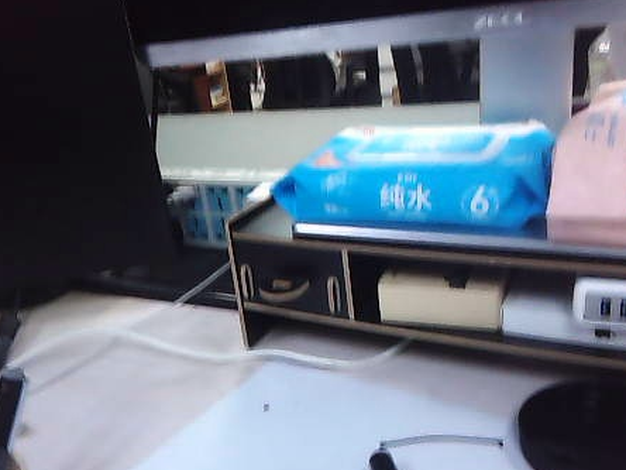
Query: How do the spot at (88, 9) and the spot at (415, 75) compare, which is closer to the camera? Tell me briefly.
Result: The spot at (88, 9) is closer to the camera.
Query: How do the spot at (198, 294) and the spot at (64, 109) compare, which is closer to the camera? Tell me briefly.
Result: The spot at (64, 109) is closer to the camera.
Query: How do the spot at (40, 6) and the spot at (544, 333) compare, which is closer to the camera? Tell me briefly.
Result: The spot at (544, 333) is closer to the camera.
Query: Measure how far the spot at (88, 9) and the spot at (375, 281) are from each other. Tell me briefly.
Result: I get 334 millimetres.
